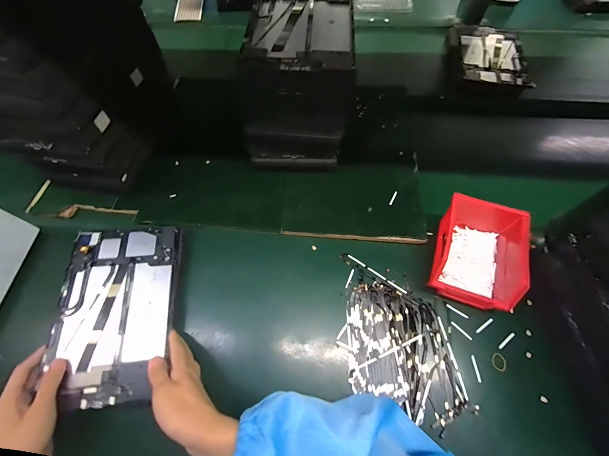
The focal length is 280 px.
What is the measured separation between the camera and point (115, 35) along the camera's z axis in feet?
1.354

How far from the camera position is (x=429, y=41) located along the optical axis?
0.800 m

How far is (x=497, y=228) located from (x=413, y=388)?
281mm

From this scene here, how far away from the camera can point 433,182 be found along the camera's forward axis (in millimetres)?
502

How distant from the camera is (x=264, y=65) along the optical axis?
369mm

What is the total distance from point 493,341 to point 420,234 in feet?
0.580

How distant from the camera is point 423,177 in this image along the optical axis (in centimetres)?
51.0

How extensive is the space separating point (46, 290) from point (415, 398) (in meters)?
0.606

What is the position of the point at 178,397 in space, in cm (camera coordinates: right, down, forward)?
(-12.7, 17.1, 27.9)

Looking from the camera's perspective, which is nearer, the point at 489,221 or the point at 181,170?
the point at 489,221

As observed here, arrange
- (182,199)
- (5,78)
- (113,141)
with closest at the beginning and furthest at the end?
(5,78) < (113,141) < (182,199)

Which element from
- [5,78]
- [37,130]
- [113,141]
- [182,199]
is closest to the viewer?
[5,78]

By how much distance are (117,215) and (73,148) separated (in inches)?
5.56

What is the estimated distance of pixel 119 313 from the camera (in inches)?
15.38

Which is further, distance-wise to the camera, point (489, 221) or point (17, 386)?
point (489, 221)

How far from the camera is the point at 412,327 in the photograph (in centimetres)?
39.5

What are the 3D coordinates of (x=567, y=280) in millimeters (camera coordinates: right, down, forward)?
(332, 67, 351)

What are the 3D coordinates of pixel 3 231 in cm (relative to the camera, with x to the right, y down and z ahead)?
(-46.5, 0.5, 42.8)

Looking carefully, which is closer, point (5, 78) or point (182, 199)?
point (5, 78)

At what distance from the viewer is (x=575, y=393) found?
33.6cm

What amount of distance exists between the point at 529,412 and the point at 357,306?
246mm

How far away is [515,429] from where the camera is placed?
34.6cm

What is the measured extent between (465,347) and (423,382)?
78 millimetres
